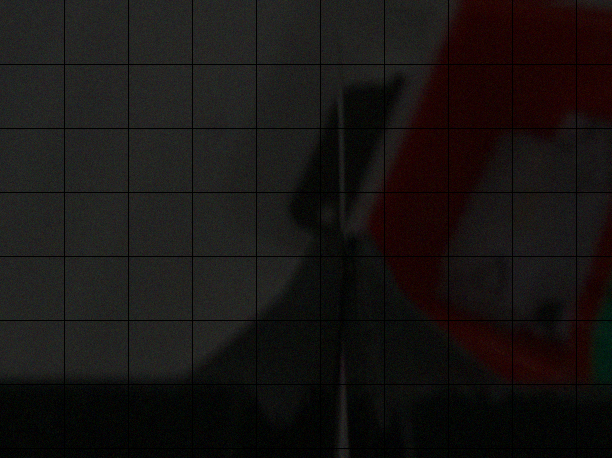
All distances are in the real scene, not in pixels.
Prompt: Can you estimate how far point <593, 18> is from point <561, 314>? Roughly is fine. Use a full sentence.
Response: Point <561, 314> and point <593, 18> sit about 14 centimeters from each other.

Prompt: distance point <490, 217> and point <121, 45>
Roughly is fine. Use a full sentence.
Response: The straight-line distance between point <490, 217> and point <121, 45> is 41 centimeters.

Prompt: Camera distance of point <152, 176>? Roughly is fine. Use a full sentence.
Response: Point <152, 176> appears at a camera distance of 60 centimeters.

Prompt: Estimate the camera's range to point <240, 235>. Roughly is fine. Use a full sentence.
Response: Point <240, 235> is at a depth of 46 centimeters.

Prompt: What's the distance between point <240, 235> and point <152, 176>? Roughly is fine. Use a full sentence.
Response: Point <240, 235> and point <152, 176> sit about 16 centimeters from each other.

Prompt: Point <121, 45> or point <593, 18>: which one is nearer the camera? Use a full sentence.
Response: Of point <593, 18> and point <121, 45>, the one nearer the lens is point <593, 18>.

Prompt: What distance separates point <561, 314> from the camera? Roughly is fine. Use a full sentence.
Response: From where the picture was taken, point <561, 314> is about 37 centimeters away.

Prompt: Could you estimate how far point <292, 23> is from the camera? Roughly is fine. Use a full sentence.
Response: Judging by eye, point <292, 23> is 44 centimeters from the camera.

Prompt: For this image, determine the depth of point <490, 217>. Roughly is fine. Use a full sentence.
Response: In camera coordinates, point <490, 217> has a depth of 40 centimeters.

